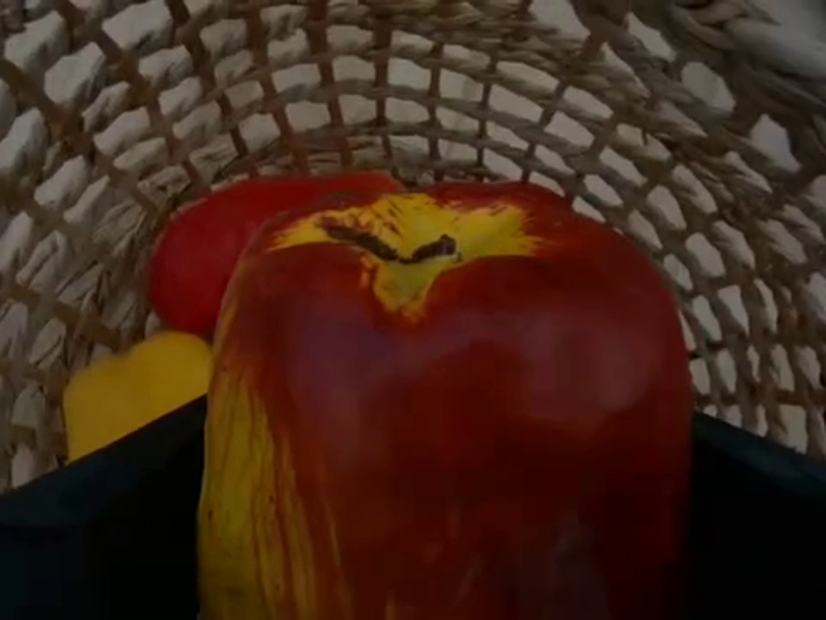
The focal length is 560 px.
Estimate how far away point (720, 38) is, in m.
0.12
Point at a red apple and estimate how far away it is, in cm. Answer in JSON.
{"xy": [448, 405], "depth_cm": 6.3}
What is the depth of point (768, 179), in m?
0.17
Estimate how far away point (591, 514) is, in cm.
6.6
